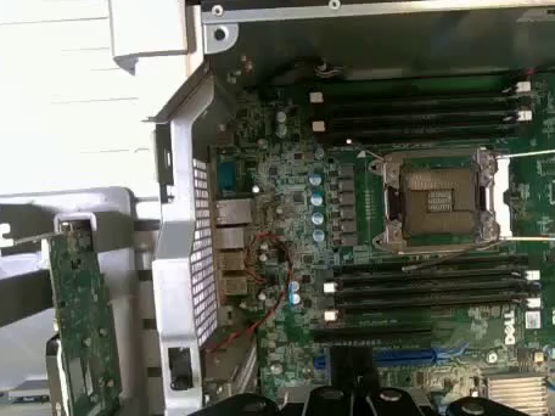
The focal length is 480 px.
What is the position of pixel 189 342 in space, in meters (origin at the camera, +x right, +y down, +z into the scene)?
(-0.039, 0.059, 0.211)

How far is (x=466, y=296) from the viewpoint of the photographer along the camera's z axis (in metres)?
0.344

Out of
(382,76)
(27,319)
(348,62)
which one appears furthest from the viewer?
(27,319)

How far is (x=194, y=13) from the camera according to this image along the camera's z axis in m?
0.212

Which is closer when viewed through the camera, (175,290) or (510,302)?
(175,290)

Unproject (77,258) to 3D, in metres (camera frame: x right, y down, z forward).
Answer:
(-0.134, 0.034, 0.329)

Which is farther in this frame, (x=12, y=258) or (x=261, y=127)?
(x=12, y=258)

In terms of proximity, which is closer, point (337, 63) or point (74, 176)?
point (337, 63)

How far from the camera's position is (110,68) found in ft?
1.283

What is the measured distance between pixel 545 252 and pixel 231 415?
0.319 m

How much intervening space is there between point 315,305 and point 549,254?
17.9 centimetres

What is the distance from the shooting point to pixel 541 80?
1.121 feet

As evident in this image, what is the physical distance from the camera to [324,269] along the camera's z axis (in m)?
0.354

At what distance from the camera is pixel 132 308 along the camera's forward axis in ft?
1.263

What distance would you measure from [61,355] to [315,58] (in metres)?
0.247

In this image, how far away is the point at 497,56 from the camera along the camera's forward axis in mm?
310

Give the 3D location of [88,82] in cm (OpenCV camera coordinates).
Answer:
(-14.8, -9.9, 39.3)

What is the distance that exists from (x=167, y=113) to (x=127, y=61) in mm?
28

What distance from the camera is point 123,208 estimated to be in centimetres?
38.5

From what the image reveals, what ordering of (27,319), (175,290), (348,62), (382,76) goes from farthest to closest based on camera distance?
(27,319), (382,76), (348,62), (175,290)

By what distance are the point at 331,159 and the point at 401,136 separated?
54 millimetres

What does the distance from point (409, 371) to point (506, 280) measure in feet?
0.327

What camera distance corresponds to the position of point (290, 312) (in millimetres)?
358
